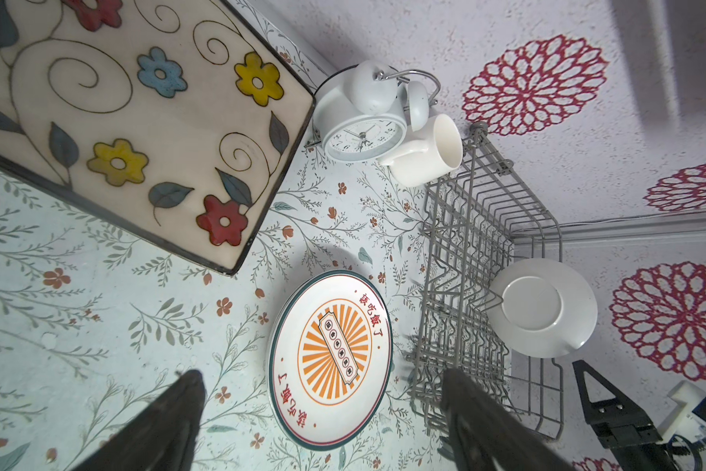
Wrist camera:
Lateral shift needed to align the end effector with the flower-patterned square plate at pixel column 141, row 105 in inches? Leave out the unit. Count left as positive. 5.6
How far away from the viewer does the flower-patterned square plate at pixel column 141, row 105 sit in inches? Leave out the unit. 7.9
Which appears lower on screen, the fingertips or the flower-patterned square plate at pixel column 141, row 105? the fingertips
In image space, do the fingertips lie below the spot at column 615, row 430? no
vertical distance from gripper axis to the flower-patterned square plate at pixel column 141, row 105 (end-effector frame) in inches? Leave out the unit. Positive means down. -3.1
